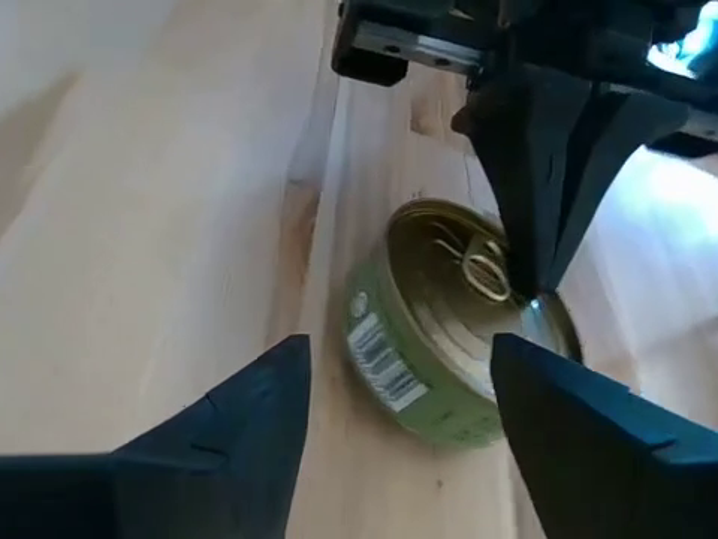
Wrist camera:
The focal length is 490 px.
### Looking at this photo, which direction (right or left) should the gripper shift to avoid the green-labelled tin at x=431, y=306?
Left

### Does the distance from the fingertips to the barcode, in a straight line, come to more than 0.84in? Reply YES or NO.
YES

